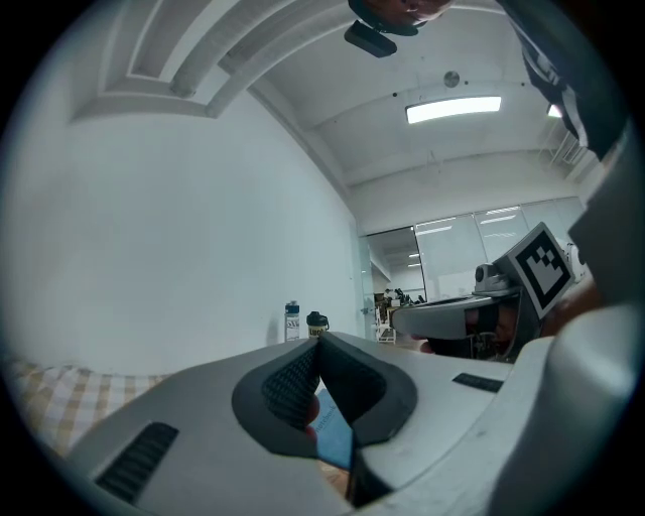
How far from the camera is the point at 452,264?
2071 millimetres

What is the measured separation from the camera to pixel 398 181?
8.730 ft

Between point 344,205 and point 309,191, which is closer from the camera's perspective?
point 309,191

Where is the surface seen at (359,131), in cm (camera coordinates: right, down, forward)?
(56.4, -192.1, 190.0)

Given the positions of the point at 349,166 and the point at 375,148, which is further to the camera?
the point at 349,166

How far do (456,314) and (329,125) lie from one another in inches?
102.89

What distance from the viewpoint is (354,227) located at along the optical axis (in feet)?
7.760

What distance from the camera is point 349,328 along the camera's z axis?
1564 millimetres

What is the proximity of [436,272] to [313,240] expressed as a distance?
7.334ft

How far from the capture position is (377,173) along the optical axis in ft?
8.828

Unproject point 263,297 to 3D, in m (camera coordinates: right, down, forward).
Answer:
(-0.284, 0.199, 0.694)

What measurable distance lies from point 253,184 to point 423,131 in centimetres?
271.7

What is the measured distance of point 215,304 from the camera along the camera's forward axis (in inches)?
19.13

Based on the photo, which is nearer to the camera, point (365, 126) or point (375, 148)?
point (365, 126)

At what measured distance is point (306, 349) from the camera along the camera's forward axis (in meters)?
0.087

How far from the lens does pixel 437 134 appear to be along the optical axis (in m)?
1.696

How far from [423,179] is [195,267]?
3460 millimetres
